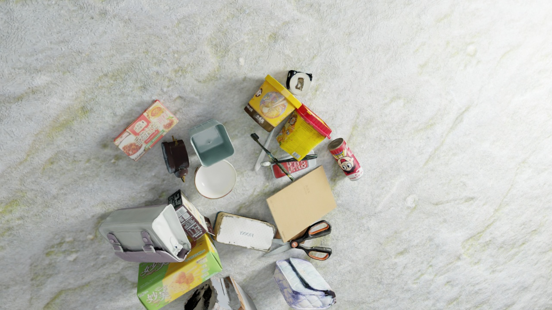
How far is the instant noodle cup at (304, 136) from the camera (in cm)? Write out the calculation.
Opposite edges: (318, 116), (287, 152)
Real span ≈ 13.2 cm
Apparent span = √((318 - 287)² + (152 - 116)²) = 48 px
Focal length ≈ 400 px
Distance from the camera = focal length × real span / apparent span = 400 × 13.2 / 48 = 110.0 cm
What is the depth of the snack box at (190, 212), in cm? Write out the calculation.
Opposite edges: (177, 190), (202, 235)
Real span ≈ 13.7 cm
Apparent span = √((202 - 177)² + (235 - 190)²) = 51 px
Distance from the camera = focal length × real span / apparent span = 400 × 13.7 / 51 = 107.5 cm
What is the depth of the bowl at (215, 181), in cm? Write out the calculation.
Opposite edges: (194, 179), (236, 179)
Real span ≈ 11.3 cm
Apparent span = 236 - 194 = 42 px
Distance from the camera = focal length × real span / apparent span = 400 × 11.3 / 42 = 107.6 cm
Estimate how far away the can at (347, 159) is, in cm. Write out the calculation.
Opposite edges: (332, 140), (358, 179)
Real span ≈ 14.0 cm
Apparent span = √((358 - 332)² + (179 - 140)²) = 47 px
Distance from the camera = focal length × real span / apparent span = 400 × 14.0 / 47 = 119.1 cm
